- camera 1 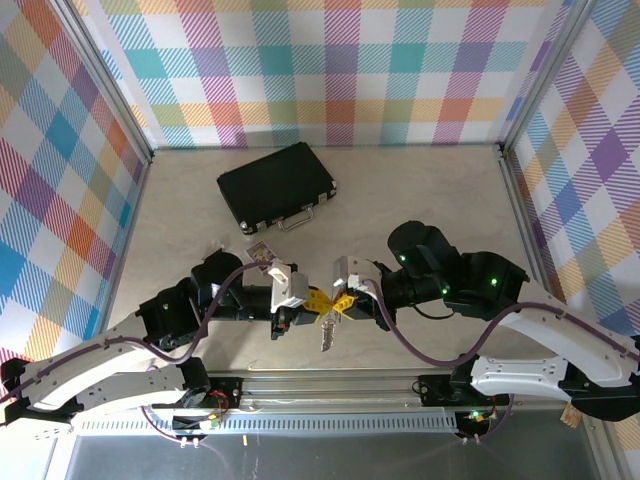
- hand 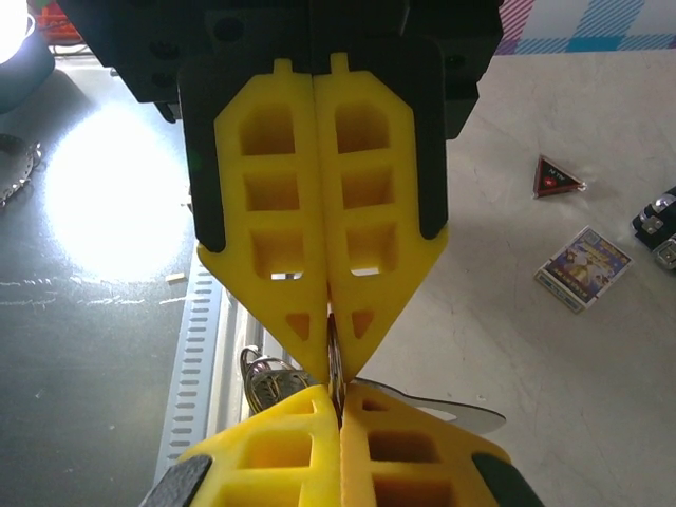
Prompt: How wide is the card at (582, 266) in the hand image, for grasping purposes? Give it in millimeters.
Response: Roughly 59 mm.

